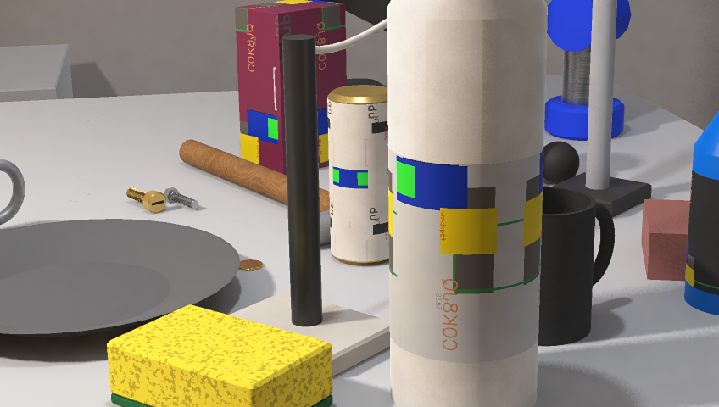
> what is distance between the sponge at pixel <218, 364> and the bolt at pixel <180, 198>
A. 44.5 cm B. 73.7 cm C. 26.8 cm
A
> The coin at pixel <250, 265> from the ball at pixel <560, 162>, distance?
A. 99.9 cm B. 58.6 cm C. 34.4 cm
C
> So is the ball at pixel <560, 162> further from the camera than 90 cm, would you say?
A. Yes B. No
A
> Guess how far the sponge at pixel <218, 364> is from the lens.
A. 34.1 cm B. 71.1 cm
B
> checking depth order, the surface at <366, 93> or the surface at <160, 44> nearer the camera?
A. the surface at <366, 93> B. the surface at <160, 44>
A
